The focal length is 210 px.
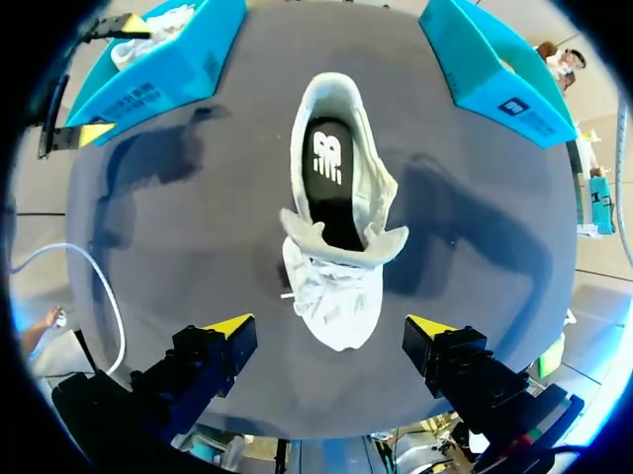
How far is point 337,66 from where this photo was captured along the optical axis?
0.244 meters

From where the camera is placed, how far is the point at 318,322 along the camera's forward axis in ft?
0.668

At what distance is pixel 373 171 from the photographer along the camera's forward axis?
171mm

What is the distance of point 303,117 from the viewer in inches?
6.46

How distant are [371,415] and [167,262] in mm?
437

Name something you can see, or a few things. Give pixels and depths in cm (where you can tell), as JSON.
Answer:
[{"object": "black insole", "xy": [326, 178], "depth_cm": 21.7}, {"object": "shoe", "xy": [336, 248]}]

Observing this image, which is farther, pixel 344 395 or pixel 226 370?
pixel 344 395

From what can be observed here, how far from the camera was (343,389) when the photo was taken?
0.903 ft

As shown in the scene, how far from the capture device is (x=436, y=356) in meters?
0.070

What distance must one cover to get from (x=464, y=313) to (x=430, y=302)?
3.22 inches

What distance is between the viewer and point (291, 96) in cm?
24.3

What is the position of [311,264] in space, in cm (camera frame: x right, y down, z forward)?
(-1.8, 2.0, 19.1)

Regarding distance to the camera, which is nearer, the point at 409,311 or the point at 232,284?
the point at 232,284

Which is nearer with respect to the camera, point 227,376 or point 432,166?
point 227,376

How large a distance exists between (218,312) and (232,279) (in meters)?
0.058

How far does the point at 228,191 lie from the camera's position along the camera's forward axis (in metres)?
0.245

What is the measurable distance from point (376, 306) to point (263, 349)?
176 mm

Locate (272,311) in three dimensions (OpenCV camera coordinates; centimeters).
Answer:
(-7.7, 9.1, 25.9)
